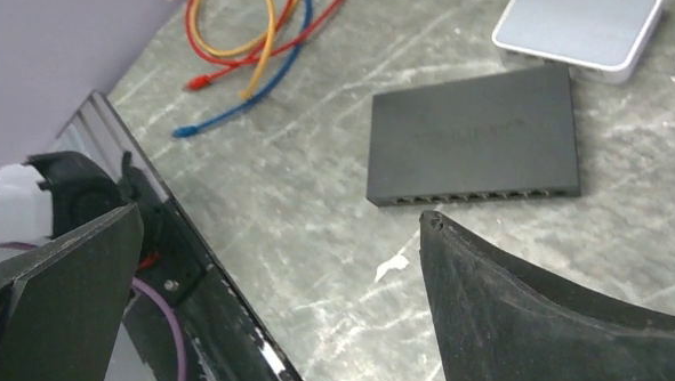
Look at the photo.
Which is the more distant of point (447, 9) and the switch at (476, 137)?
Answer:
point (447, 9)
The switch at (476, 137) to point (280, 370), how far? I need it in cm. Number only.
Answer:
25.6
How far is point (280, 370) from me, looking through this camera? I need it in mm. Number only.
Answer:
436
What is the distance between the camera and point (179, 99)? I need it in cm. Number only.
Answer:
62.0
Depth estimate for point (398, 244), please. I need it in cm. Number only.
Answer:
42.4
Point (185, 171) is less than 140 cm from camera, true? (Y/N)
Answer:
Y
